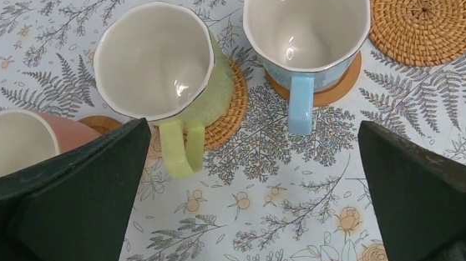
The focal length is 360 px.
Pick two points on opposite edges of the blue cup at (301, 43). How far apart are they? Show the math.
Actual size ≈ 7.5 cm
Endpoints: (261, 62), (370, 13)
Size in the image = √((370 − 261)² + (62 − 13)²) = 120 px
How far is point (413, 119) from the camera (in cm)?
31.8
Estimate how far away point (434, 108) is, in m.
0.317
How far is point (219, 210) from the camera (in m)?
0.325
